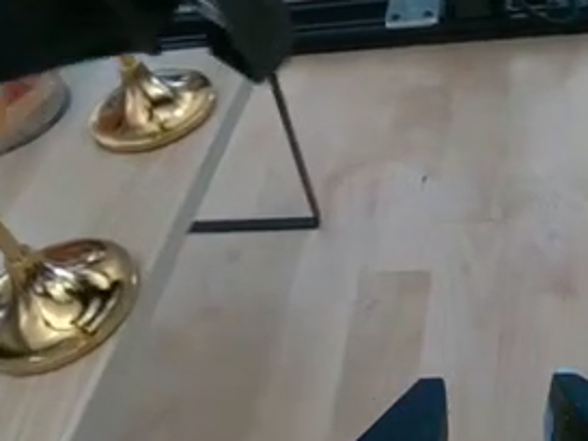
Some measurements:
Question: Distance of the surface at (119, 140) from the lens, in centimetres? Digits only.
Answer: 37.9

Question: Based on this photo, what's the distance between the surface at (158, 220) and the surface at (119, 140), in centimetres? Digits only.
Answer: 6.6

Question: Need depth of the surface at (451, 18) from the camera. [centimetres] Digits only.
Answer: 65.9

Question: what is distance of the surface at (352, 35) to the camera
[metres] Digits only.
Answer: 0.689

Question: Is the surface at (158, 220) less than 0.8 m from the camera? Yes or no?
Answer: yes

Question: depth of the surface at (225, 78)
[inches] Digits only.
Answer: 16.2

